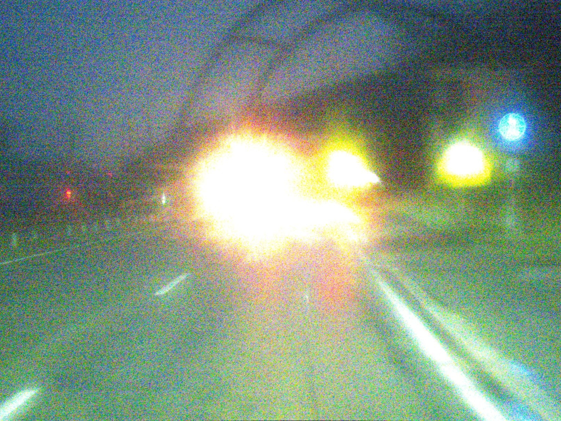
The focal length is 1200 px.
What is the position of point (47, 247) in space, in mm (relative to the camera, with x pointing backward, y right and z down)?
(-30416, -5888, 916)

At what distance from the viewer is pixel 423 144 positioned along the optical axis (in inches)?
1422

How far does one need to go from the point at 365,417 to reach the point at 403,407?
2.10 feet

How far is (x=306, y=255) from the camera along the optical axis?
1027 inches

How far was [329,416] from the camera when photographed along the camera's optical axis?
8432mm

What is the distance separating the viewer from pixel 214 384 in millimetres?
10104

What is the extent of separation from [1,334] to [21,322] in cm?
69

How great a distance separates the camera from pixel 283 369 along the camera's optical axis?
10756 millimetres

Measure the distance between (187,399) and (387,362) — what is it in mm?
2791

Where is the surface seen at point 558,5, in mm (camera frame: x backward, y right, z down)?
(-27549, 6389, -4681)

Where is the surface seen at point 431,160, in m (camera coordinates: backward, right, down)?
(-36.09, 4.54, -1.51)

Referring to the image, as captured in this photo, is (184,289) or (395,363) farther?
(184,289)

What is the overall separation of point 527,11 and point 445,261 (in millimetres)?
10477

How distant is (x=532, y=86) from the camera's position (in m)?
27.8

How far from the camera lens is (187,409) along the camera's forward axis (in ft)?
29.2

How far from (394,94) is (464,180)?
10.9ft

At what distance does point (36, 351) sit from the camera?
12.1 m

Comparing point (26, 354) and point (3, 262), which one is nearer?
point (26, 354)

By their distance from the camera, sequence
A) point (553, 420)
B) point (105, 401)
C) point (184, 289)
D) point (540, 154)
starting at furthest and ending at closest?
point (540, 154)
point (184, 289)
point (105, 401)
point (553, 420)

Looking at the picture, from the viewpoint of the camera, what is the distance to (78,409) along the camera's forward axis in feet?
28.9

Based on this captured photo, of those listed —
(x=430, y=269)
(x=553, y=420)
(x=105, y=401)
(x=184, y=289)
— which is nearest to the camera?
(x=553, y=420)

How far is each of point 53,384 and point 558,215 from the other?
1968 cm

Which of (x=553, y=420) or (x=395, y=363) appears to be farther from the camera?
(x=395, y=363)
